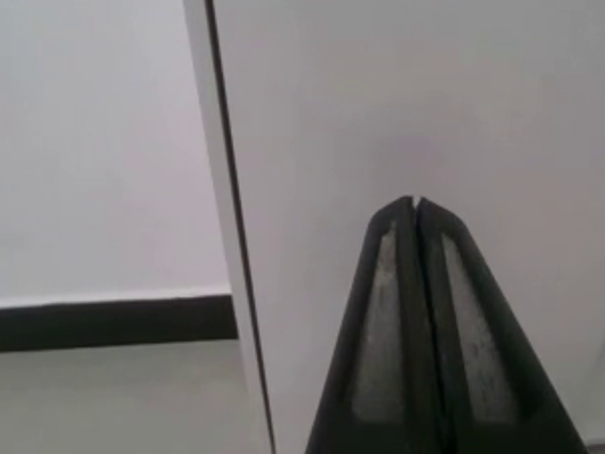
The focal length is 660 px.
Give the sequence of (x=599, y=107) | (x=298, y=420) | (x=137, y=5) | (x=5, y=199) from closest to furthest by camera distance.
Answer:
(x=599, y=107) < (x=298, y=420) < (x=137, y=5) < (x=5, y=199)

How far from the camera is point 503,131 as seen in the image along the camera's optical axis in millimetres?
294

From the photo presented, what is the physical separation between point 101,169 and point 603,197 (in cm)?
42.9

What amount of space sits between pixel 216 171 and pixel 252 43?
0.061 metres

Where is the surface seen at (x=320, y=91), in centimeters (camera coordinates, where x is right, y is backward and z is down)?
(0.8, -27.4, -5.6)

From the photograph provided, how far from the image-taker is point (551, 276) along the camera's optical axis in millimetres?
357

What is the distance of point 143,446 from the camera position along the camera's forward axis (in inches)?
25.22

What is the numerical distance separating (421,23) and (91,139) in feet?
1.279

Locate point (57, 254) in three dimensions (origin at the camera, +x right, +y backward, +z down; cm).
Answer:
(-23.6, -66.0, 2.7)

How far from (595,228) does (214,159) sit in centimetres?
20.1

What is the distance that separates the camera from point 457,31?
26.2cm

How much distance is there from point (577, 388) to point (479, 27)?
28.3cm

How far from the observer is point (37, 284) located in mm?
684

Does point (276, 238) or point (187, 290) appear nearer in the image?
point (276, 238)

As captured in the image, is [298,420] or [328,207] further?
[298,420]

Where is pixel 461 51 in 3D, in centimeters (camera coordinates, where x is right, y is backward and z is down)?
(6.5, -26.7, -7.2)

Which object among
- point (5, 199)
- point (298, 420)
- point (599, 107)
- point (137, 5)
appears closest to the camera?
point (599, 107)

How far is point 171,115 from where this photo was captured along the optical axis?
1.848 feet

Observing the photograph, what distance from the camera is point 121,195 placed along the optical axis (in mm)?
616

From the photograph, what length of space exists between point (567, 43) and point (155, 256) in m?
0.482

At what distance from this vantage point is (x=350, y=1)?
0.251 meters

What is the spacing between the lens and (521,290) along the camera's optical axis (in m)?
0.362

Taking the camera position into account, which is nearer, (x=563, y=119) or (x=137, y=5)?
(x=563, y=119)
